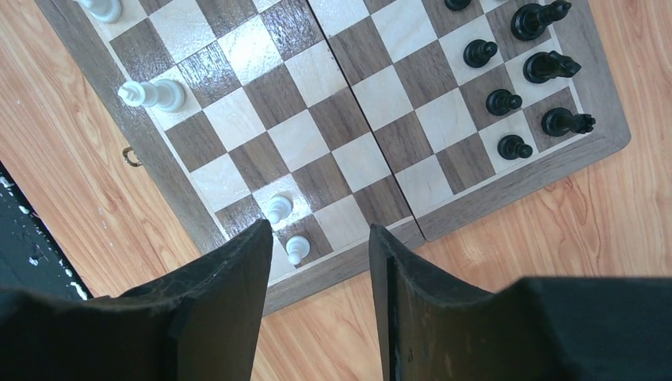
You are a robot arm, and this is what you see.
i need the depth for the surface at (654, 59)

around 0.223 meters

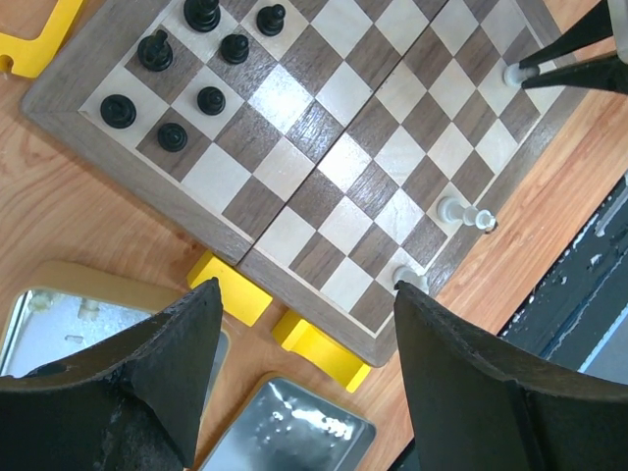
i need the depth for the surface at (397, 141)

around 0.292 meters

